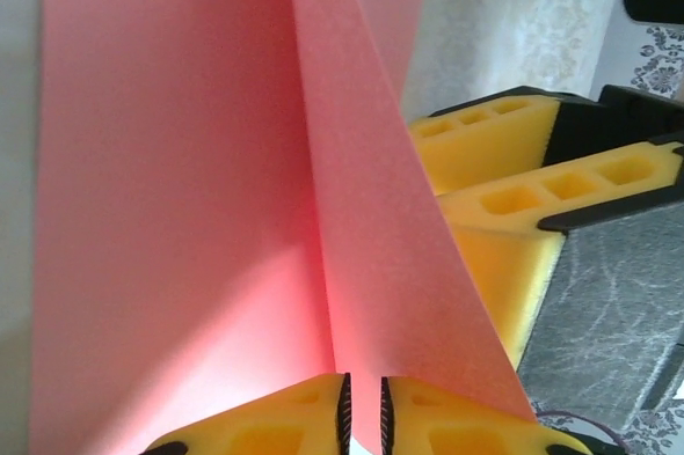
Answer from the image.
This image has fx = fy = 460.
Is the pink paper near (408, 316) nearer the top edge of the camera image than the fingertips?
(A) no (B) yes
B
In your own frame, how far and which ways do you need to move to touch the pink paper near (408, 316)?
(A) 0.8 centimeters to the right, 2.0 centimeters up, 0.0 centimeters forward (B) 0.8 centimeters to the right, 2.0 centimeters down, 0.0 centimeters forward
A
